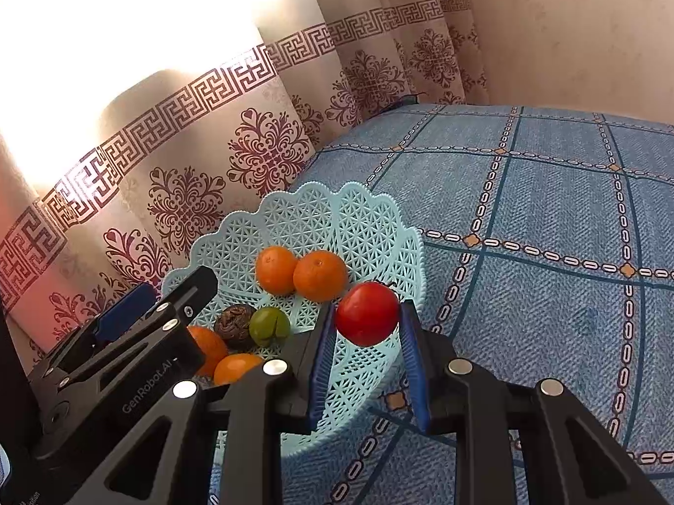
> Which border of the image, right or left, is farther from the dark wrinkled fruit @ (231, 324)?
Right.
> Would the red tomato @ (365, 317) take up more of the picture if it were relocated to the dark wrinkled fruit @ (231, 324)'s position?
No.
